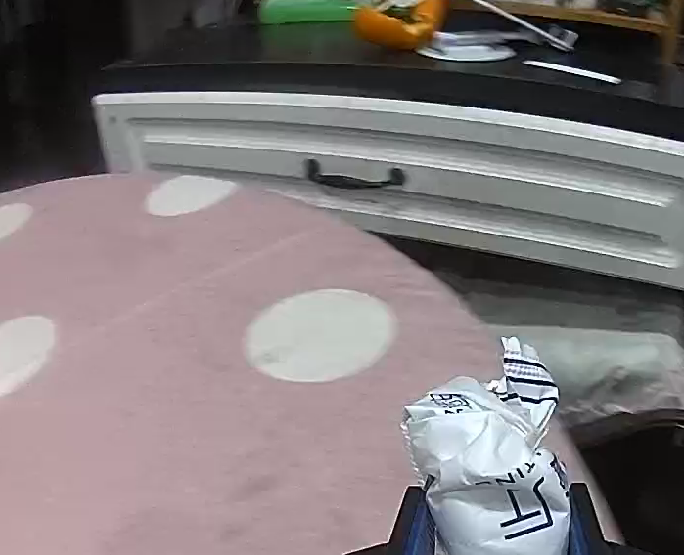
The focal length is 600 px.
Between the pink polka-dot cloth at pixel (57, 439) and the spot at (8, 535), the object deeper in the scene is the pink polka-dot cloth at pixel (57, 439).
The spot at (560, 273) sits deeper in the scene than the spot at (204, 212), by 290mm.
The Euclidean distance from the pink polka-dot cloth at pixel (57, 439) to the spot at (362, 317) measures 161mm.
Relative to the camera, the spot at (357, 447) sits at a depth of 230mm.
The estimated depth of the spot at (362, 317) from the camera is 297mm.
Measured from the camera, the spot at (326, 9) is 762mm away.
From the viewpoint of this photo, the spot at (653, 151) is 452mm away.
